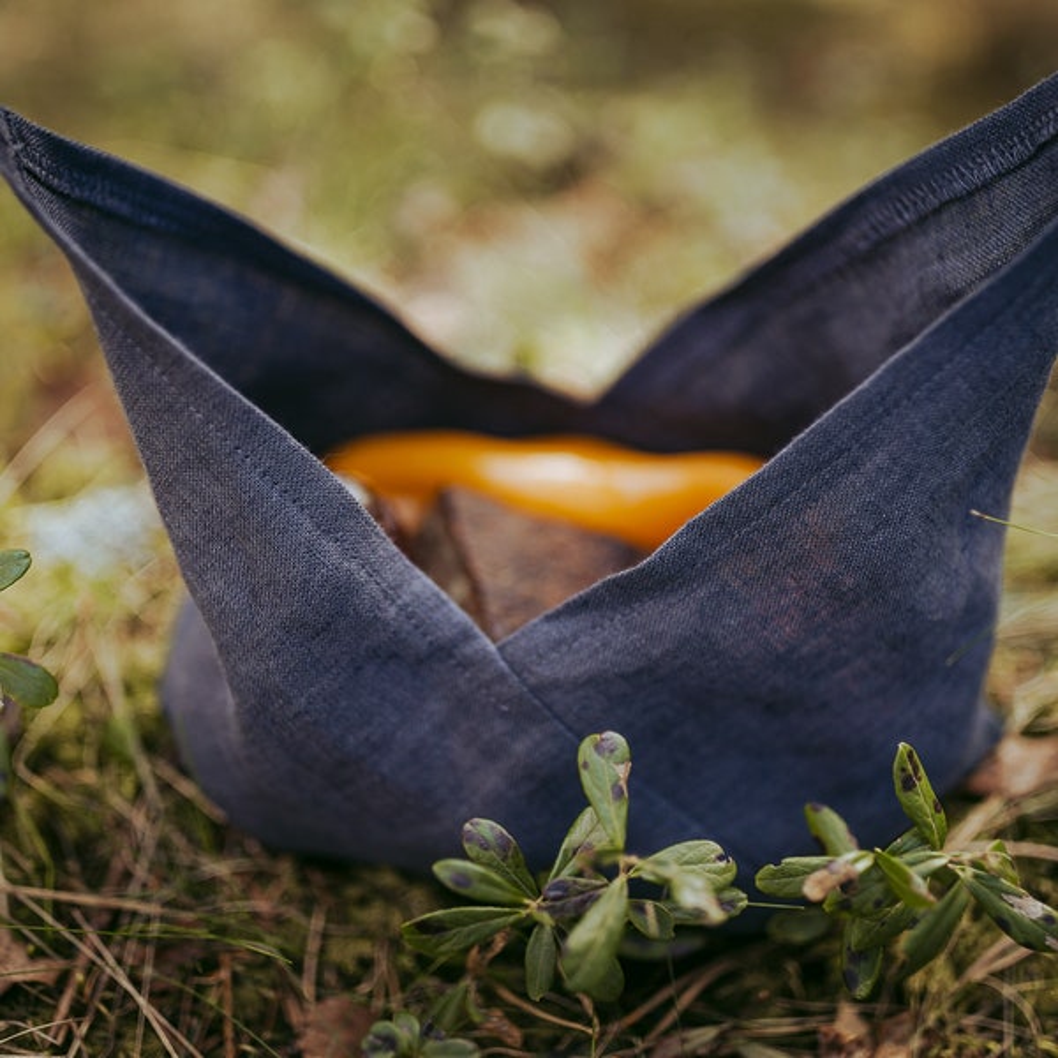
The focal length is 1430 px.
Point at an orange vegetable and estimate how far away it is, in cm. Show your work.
Position in the image: (547, 476)
Edge pixels: (325, 459), (752, 473)
Apparent size = √((752 − 325)² + (473 − 459)²) = 427 px
Physical size ≈ 11.7 cm
Distance = focal length × physical size / apparent size = 1430 × 11.7 / 427 = 39.2 cm
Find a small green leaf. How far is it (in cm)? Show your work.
Position in the image: (596, 944)
Edge pixels: (581, 991), (621, 875)
Apparent size = √((621 − 581)² + (991 − 875)²) = 123 px
Physical size ≈ 2.2 cm
Distance = focal length × physical size / apparent size = 1430 × 2.2 / 123 = 25.6 cm
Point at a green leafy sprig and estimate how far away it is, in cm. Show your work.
Position in the image: (577, 887)
Edge pixels: (404, 926), (725, 856)
Apparent size = √((725 − 404)² + (926 − 856)²) = 329 px
Physical size ≈ 6.1 cm
Distance = focal length × physical size / apparent size = 1430 × 6.1 / 329 = 26.5 cm
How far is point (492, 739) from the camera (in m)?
0.304
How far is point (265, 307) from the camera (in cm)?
35.5
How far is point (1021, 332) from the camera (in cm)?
27.2
